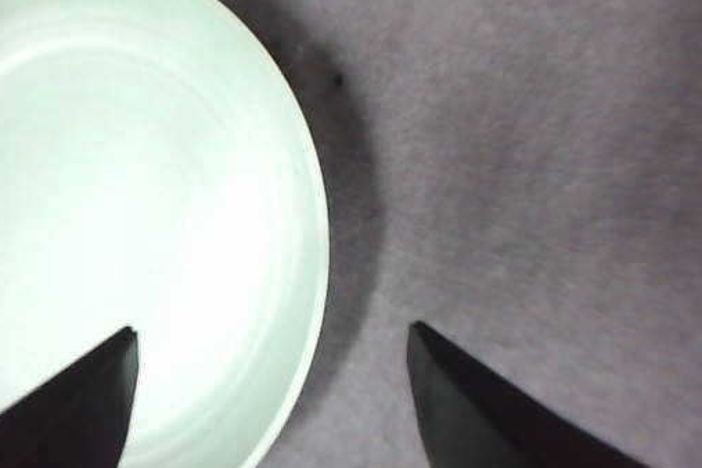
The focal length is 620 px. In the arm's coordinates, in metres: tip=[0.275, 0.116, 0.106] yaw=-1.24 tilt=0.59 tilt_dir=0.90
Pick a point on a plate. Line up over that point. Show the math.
Plate: pixel (69, 155)
Going straight down, the gripper lands at: (358, 315)
Error right in the picture ≈ -0.105 m
Error up in the picture ≈ 0.055 m
Picture right, in the arm's axes = (cos(yaw), sin(yaw)) = (cos(-1.24), sin(-1.24)) = (0.325, -0.946)
Picture up, in the arm's axes = (-sin(yaw), cos(yaw)) = (0.946, 0.325)
Move = error right × picture right + error up × picture up = -0.105 × (0.325, -0.946) + 0.055 × (0.946, 0.325) = (0.018, 0.117) m
New position = tip + move = (0.275, 0.116) + (0.018, 0.117) = (0.293, 0.233) m
Length of the move = √(0.018² + 0.117²) = 0.118 m
Already lined up (within 0.02 m)? 0.118 ≥ 0.02, so no
